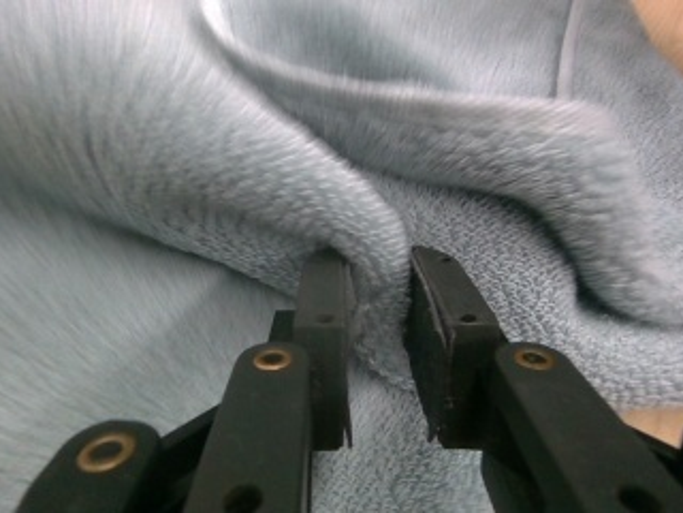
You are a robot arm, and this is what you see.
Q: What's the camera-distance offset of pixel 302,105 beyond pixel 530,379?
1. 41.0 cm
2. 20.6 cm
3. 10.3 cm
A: 3.
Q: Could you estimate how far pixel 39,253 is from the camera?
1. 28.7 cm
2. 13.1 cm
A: 2.
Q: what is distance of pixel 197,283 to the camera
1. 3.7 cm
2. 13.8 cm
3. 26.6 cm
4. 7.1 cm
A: 2.
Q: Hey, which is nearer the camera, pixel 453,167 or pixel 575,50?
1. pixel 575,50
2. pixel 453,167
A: 2.
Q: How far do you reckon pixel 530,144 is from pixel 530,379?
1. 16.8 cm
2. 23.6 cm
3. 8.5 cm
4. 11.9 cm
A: 3.
